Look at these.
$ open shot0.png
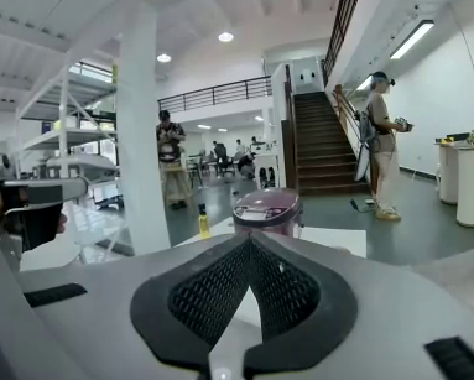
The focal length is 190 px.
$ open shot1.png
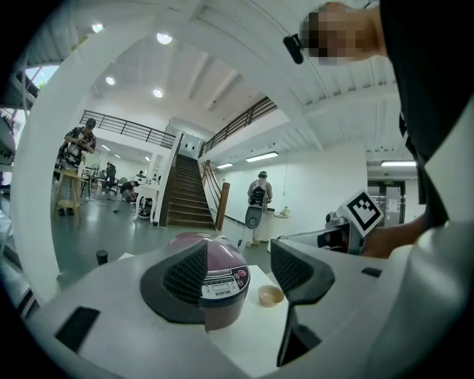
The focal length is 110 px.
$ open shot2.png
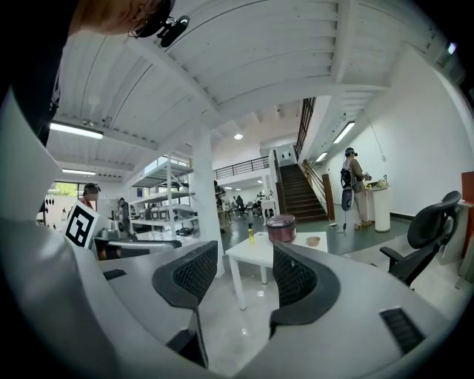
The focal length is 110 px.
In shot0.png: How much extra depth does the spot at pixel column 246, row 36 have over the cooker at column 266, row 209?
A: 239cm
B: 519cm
B: 519cm

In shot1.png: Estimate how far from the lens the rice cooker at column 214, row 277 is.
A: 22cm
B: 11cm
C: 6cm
A: 22cm

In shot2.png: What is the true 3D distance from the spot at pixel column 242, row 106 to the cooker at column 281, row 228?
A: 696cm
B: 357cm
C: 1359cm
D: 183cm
D: 183cm

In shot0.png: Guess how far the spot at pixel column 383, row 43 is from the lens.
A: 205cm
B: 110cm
A: 205cm

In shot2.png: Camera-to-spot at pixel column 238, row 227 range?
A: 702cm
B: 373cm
B: 373cm

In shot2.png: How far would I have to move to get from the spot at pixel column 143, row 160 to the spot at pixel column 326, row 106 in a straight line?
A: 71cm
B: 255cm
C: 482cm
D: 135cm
C: 482cm

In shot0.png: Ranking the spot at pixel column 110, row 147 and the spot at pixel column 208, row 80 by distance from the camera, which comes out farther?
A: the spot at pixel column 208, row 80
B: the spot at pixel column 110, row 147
A: the spot at pixel column 208, row 80

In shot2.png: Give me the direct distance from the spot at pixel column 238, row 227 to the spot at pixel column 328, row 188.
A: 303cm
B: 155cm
A: 303cm

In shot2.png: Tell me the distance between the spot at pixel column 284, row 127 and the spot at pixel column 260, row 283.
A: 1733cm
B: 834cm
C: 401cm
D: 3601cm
B: 834cm

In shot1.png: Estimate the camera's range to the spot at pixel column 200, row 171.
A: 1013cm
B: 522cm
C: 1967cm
B: 522cm

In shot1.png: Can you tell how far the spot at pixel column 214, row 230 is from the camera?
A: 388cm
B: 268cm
B: 268cm

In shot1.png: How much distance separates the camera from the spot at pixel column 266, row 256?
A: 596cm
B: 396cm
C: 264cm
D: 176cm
D: 176cm

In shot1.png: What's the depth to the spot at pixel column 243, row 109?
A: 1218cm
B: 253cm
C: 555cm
C: 555cm

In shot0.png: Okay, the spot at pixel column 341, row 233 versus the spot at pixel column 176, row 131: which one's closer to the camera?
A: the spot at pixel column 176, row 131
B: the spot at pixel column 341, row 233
B: the spot at pixel column 341, row 233

